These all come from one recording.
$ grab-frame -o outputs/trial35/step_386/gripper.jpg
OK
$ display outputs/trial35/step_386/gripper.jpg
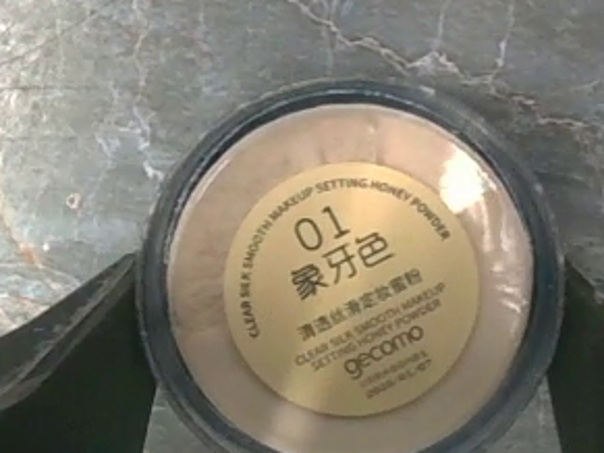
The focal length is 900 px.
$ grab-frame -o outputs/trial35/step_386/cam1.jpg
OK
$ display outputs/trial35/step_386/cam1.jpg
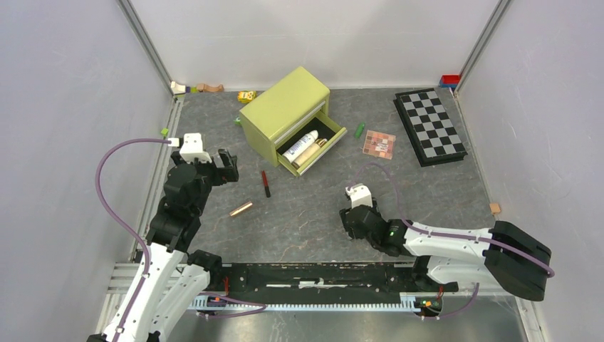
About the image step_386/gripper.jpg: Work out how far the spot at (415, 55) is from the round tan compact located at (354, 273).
around 4.9 cm

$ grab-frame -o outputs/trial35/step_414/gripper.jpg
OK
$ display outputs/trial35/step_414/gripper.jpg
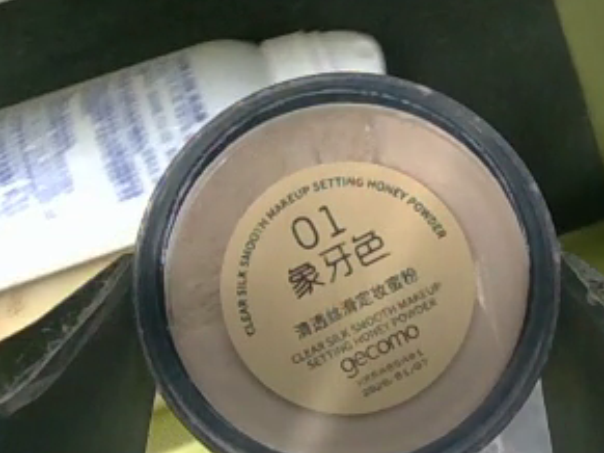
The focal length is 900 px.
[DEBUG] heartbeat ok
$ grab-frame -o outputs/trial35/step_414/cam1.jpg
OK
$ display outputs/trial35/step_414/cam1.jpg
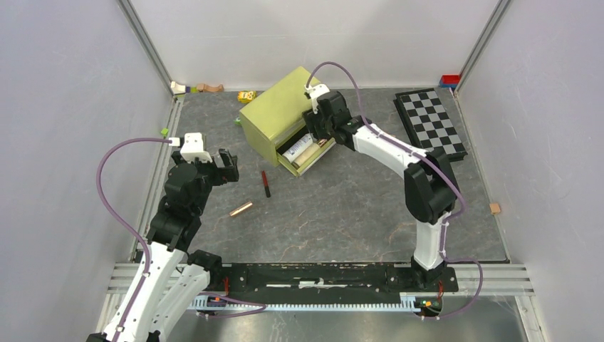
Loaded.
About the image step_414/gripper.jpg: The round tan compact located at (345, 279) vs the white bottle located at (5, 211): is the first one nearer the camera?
yes

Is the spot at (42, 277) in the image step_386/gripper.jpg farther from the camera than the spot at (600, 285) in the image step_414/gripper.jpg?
yes

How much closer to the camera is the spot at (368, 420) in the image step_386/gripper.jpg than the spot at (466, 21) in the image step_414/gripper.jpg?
13.6 cm

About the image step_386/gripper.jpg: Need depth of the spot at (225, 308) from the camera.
around 12.3 cm

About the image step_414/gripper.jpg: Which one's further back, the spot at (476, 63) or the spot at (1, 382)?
the spot at (476, 63)

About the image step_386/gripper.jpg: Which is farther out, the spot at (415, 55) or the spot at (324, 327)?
the spot at (415, 55)

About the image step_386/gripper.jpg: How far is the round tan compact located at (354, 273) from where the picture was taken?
around 12.0 cm

